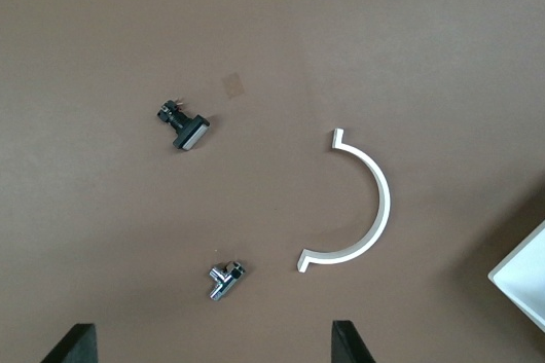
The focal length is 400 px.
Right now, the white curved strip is 37cm from the gripper tips.
